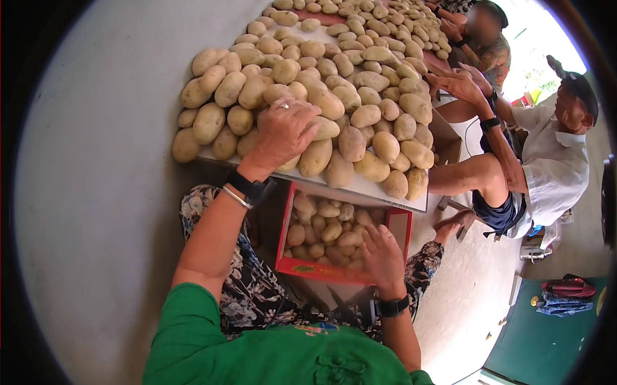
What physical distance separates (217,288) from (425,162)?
0.457m

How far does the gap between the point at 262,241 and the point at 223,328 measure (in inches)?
16.27

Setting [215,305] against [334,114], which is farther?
[334,114]

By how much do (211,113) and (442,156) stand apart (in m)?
0.933

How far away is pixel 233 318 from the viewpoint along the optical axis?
1.005 ft

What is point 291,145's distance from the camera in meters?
0.271

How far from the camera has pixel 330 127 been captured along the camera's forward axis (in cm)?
32.2

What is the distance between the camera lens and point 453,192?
0.512m

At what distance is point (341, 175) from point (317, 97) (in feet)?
0.489

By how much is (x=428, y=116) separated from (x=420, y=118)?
0.076 ft

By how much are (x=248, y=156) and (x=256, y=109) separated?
0.385 ft

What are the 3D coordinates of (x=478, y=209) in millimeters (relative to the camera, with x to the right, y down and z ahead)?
(574, 14, 521)

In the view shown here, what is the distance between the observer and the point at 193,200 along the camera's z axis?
0.279m

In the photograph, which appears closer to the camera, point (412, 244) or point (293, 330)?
point (293, 330)

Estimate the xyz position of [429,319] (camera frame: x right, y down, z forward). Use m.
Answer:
(0.598, 0.596, 0.785)

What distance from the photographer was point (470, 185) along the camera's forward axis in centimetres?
44.3

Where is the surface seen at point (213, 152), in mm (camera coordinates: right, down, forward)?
(-201, -105, 346)

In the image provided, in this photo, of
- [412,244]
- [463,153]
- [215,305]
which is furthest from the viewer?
[412,244]

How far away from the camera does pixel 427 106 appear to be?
36.7 cm

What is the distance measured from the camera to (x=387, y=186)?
38.1cm

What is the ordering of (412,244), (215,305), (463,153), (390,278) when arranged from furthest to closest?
(412,244)
(463,153)
(390,278)
(215,305)

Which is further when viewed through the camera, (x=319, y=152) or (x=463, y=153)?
(x=463, y=153)

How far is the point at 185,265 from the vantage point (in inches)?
9.02
